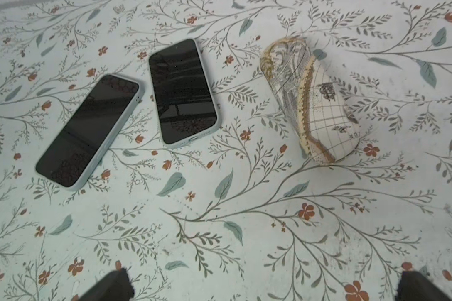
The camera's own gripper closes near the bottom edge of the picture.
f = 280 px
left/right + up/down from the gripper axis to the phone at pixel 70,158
243 mm to the left and 95 mm down
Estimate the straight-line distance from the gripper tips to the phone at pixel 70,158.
346 mm
